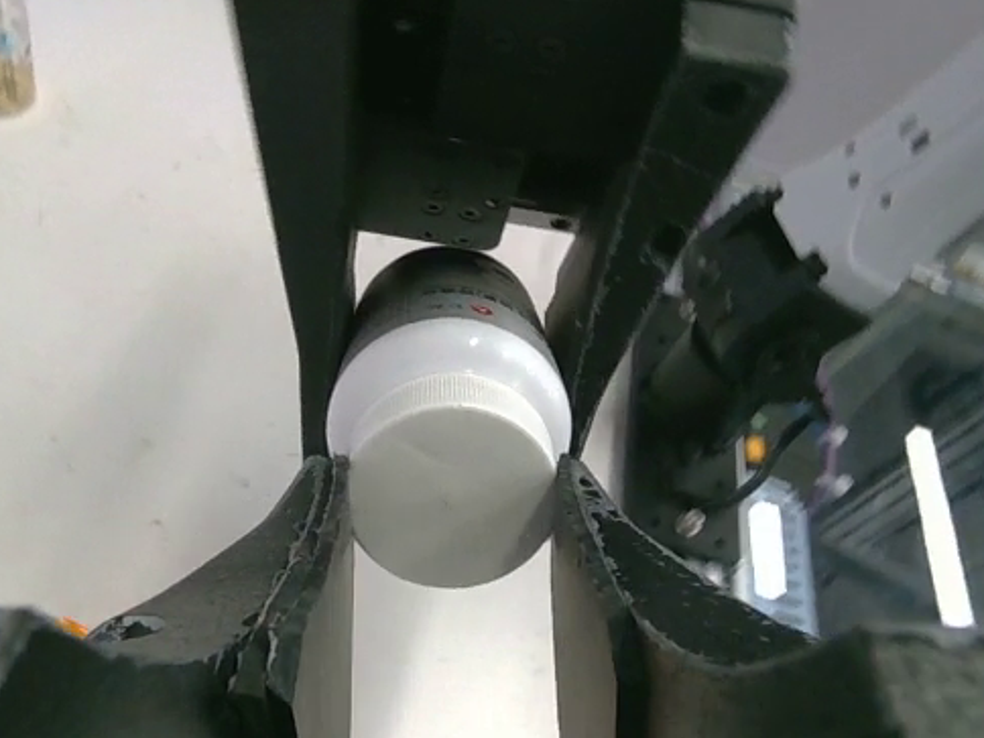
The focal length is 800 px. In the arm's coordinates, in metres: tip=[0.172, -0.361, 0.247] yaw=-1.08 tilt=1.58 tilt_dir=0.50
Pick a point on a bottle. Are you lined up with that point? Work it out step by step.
Bottle: at (450, 403)
Going straight down, the gripper lands at: (462, 476)
Gap right in the picture ≈ -0.008 m
Gap up in the picture ≈ 0.002 m
Picture right, in the arm's axes = (cos(yaw), sin(yaw)) = (cos(-1.08), sin(-1.08)) = (0.471, -0.882)
Picture up, in the arm's axes = (-sin(yaw), cos(yaw)) = (0.882, 0.471)
Move = gap right × picture right + gap up × picture up = -0.008 × (0.471, -0.882) + 0.002 × (0.882, 0.471) = (-0.002, 0.008) m
Target = tip + move = (0.172, -0.361) + (-0.002, 0.008) = (0.170, -0.353) m
Distance to move = √((-0.002)² + 0.008²) = 0.008 m
Lined up (within 0.02 m)? 0.008 < 0.02, so yes
